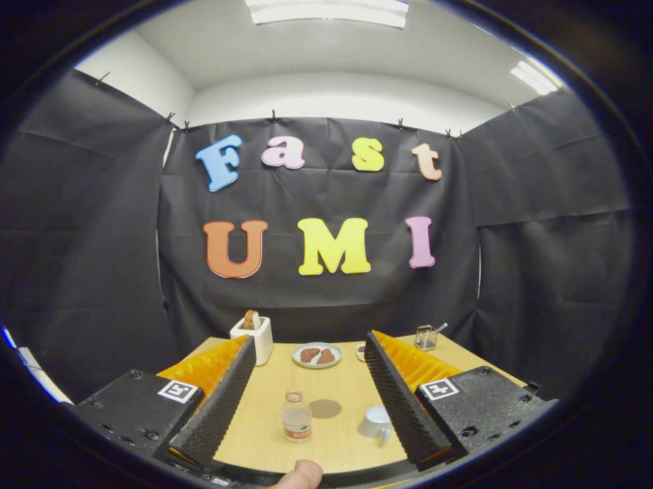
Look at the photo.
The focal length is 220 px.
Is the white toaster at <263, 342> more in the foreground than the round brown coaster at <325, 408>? no
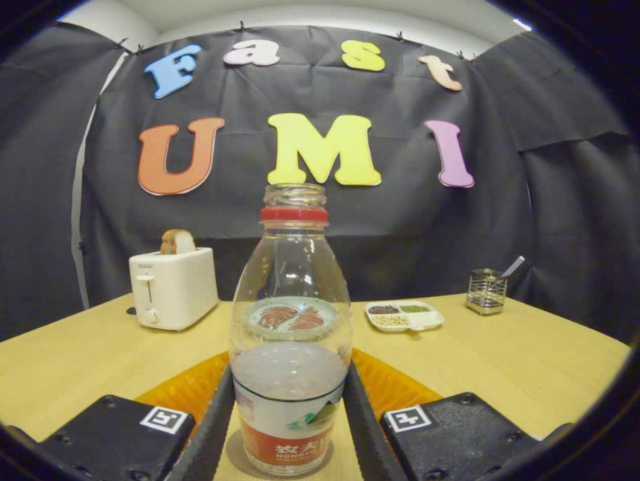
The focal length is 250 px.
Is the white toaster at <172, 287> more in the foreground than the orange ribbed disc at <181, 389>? no
